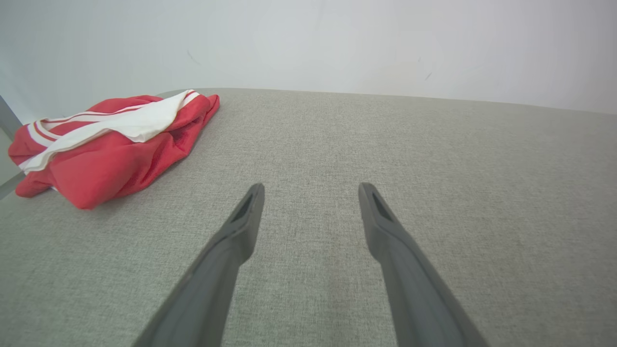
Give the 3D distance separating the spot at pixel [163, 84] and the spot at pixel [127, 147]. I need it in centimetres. 54.8 cm
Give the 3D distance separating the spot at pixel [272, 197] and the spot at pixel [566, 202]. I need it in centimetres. 27.9 cm
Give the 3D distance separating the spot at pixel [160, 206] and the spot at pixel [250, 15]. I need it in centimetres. 51.5 cm
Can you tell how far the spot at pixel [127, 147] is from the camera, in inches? 7.5 in
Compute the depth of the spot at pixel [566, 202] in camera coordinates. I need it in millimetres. 208 mm
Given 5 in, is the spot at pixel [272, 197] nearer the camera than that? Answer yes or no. no
